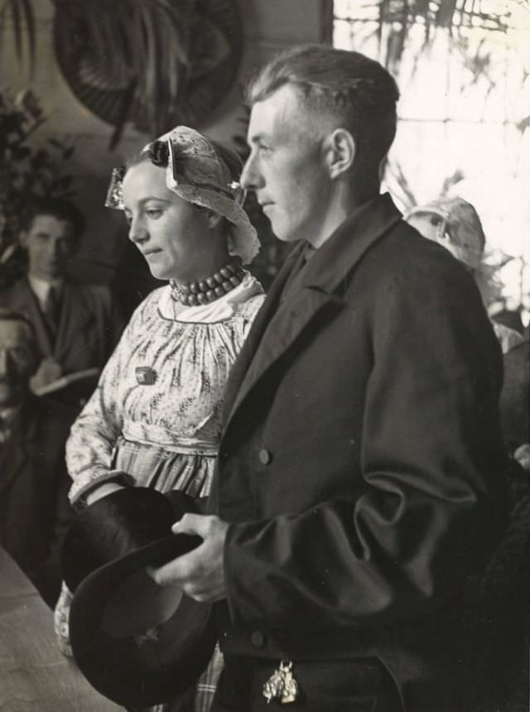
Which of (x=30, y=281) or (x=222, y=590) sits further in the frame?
(x=30, y=281)

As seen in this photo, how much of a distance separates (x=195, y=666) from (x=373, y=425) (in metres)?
0.51

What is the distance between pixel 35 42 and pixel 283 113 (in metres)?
0.50

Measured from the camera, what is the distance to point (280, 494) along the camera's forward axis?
1279 millimetres

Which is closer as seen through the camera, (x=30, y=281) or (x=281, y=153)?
(x=281, y=153)

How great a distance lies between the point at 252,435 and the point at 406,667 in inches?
16.7

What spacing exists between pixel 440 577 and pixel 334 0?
3.13 ft

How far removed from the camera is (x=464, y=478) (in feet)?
3.99

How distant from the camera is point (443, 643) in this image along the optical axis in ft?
4.38

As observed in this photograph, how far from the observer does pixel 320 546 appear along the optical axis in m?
1.24

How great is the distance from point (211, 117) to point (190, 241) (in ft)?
0.72

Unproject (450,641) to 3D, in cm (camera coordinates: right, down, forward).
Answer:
(30, 46, 135)

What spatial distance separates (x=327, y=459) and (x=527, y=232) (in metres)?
0.58

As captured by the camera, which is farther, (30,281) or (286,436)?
(30,281)

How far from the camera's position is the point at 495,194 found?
4.78 ft

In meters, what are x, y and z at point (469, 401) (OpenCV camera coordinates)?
(0.30, 0.07, 1.24)

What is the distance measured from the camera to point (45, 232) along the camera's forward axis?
149 centimetres

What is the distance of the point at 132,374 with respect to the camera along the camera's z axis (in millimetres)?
1387

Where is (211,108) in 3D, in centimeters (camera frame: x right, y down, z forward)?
(-9, -41, 139)

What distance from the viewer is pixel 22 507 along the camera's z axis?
151 cm

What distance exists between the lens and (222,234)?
1.34 meters
